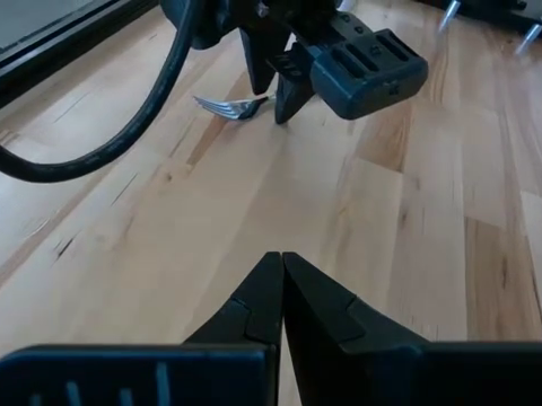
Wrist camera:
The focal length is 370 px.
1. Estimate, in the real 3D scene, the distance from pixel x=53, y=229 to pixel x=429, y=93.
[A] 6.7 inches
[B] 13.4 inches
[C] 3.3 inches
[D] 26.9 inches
B
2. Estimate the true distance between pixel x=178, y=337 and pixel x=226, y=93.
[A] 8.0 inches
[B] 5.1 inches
A
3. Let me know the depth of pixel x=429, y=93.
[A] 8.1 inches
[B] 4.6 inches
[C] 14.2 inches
C
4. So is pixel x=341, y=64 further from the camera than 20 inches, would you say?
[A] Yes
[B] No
B
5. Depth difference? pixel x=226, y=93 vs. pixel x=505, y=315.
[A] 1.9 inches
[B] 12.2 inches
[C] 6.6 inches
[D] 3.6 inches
D
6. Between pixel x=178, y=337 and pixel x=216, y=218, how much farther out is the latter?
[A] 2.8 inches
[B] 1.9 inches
B
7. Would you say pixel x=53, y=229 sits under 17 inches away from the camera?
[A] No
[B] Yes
B
